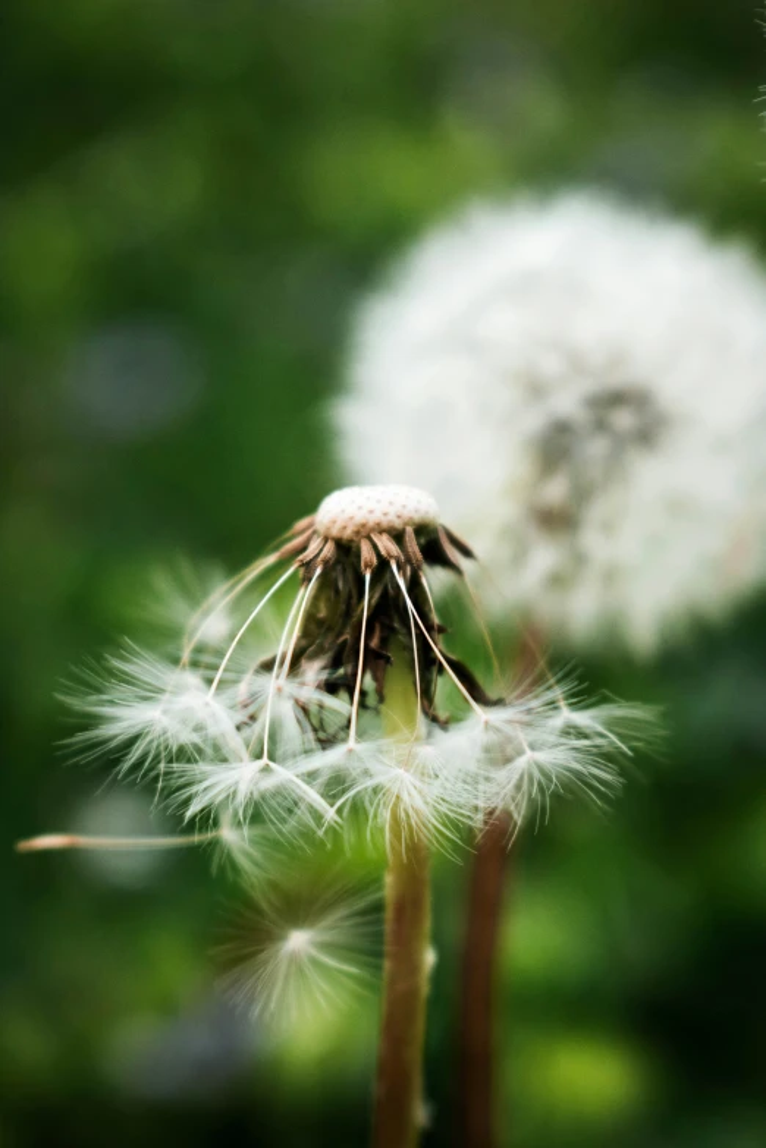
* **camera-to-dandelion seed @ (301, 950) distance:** 9.4 cm
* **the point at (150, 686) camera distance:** 9.9 cm
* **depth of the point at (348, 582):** 9.0 cm
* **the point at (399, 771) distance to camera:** 8.6 cm
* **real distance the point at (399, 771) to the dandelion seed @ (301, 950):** 1.5 cm
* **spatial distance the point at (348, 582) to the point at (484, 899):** 4.6 cm
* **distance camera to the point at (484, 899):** 12.7 cm
